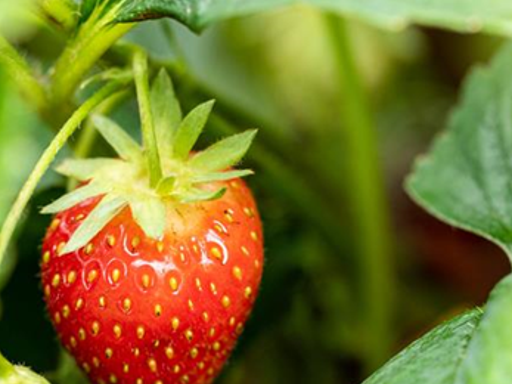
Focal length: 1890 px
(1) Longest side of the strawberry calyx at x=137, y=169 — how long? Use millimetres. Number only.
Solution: 30
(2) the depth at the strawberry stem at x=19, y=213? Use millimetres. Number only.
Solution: 241
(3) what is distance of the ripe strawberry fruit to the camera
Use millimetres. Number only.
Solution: 251
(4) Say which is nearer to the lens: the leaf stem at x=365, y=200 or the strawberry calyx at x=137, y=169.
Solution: strawberry calyx
